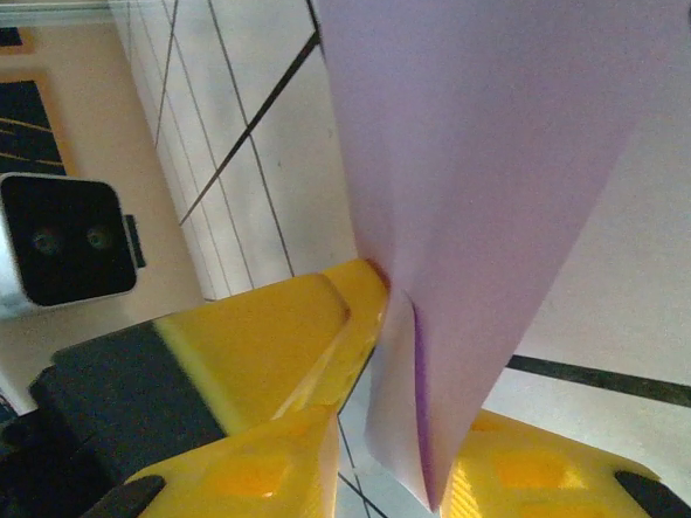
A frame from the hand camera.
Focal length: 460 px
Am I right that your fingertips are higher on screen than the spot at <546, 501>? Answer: Yes.
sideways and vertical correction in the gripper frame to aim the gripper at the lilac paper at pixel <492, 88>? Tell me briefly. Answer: Shift 2.0 cm to the right and 6.2 cm up.
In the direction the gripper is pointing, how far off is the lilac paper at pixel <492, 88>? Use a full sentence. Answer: Along the gripper's pointing direction, the lilac paper at pixel <492, 88> lies ahead of the fingertips by 2.2 cm.
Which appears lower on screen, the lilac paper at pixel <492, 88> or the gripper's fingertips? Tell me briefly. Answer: In the image, the gripper's fingertips appear lower than the lilac paper at pixel <492, 88>.
